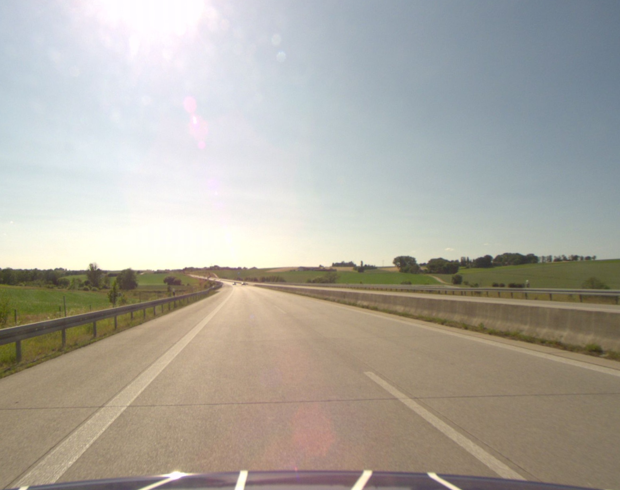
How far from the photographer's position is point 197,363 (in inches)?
284

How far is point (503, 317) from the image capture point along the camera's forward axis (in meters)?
10.5

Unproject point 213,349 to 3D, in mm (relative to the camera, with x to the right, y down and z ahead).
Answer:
(-2465, 2618, 8702)

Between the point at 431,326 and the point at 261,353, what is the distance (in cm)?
704

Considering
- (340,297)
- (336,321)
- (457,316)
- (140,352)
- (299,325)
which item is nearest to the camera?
(140,352)

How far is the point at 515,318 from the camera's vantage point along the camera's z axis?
10.1 meters

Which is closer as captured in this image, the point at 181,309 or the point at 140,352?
the point at 140,352

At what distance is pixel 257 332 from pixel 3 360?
7.00m

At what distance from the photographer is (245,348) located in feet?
29.1

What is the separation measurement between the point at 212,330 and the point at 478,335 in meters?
8.09

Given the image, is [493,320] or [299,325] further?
[299,325]

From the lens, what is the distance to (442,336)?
35.8ft

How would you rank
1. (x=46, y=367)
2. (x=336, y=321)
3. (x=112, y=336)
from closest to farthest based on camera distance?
1. (x=46, y=367)
2. (x=112, y=336)
3. (x=336, y=321)

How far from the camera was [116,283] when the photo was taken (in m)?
32.2

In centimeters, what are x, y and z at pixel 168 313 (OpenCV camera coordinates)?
(-802, 378, 1922)

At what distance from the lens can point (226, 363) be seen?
719 centimetres

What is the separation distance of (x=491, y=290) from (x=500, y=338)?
23369 millimetres

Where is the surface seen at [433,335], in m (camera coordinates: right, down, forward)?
(3.38, 2.62, 11.03)

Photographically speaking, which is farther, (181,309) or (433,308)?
(181,309)

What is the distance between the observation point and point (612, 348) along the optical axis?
25.0 ft

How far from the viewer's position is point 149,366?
6840 millimetres

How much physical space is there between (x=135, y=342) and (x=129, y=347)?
76 centimetres

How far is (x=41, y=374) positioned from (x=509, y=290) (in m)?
30.4
